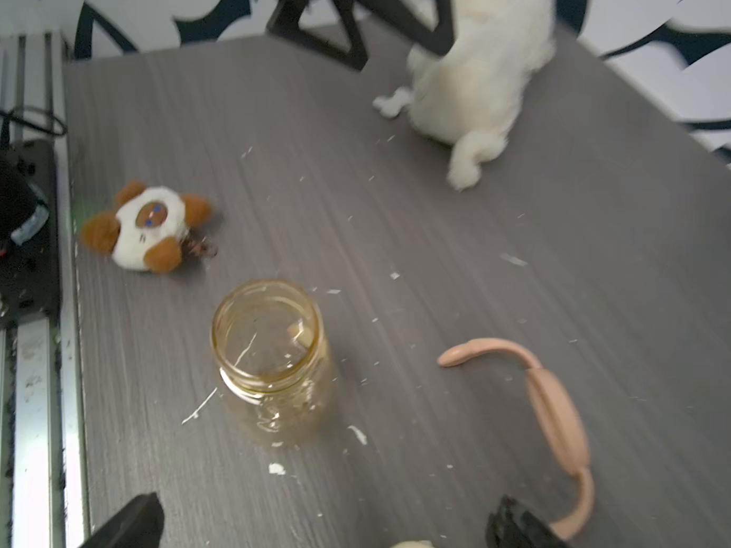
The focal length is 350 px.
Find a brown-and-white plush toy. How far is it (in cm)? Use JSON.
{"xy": [141, 233], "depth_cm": 27.9}
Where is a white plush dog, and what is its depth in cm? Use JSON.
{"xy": [462, 99], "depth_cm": 32.8}
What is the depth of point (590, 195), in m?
0.374
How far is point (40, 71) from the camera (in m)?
0.433
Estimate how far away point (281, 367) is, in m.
0.162
